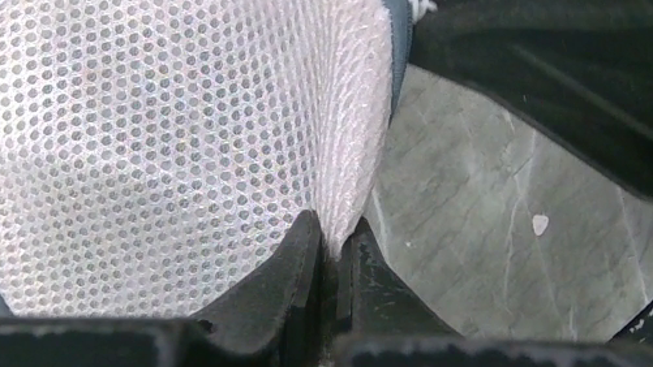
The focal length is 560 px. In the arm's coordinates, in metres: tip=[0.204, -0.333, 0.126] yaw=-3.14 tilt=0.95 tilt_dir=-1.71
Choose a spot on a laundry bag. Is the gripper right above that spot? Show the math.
Laundry bag: at (151, 106)
Spot straight below the gripper: (303, 208)
Gap right in the image ≈ -0.052 m
Gap up in the image ≈ 0.033 m
Image right, in the arm's axes = (cos(yaw), sin(yaw)) = (cos(-3.14), sin(-3.14)) = (-1.000, -0.002)
Image up, in the arm's axes = (-sin(yaw), cos(yaw)) = (0.002, -1.000)
Move = gap right × image right + gap up × image up = -0.052 × (-1.000, -0.002) + 0.033 × (0.002, -1.000) = (0.052, -0.033) m
New position = tip + move = (0.204, -0.333) + (0.052, -0.033) = (0.256, -0.366) m
Distance to move = √(0.052² + (-0.033)²) = 0.062 m
Lined up (within 0.02 m)? 0.062 ≥ 0.02, so no
